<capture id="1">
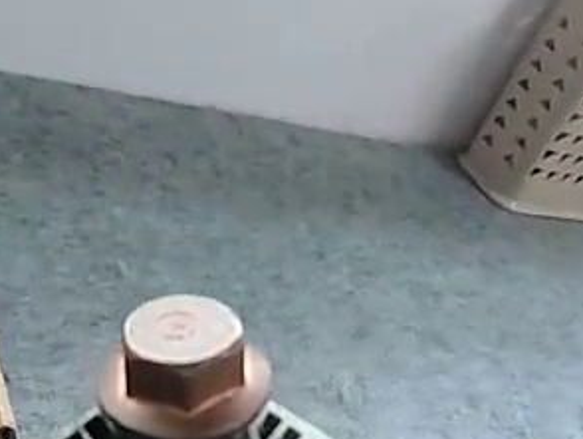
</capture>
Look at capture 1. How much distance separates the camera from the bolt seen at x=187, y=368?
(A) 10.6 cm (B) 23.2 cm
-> A
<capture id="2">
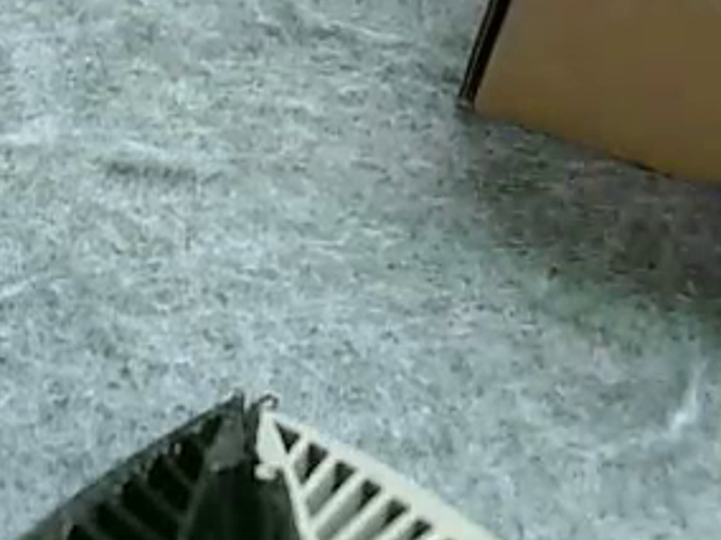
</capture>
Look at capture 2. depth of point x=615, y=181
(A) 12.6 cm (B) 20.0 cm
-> B
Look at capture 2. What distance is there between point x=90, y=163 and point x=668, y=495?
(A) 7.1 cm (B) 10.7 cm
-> B
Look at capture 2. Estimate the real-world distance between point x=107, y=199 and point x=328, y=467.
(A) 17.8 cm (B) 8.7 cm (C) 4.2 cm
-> B
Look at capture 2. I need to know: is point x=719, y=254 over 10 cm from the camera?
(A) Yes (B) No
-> A
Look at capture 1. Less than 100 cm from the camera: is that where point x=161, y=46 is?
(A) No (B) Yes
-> B
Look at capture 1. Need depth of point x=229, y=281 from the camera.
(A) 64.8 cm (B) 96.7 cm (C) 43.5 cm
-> C
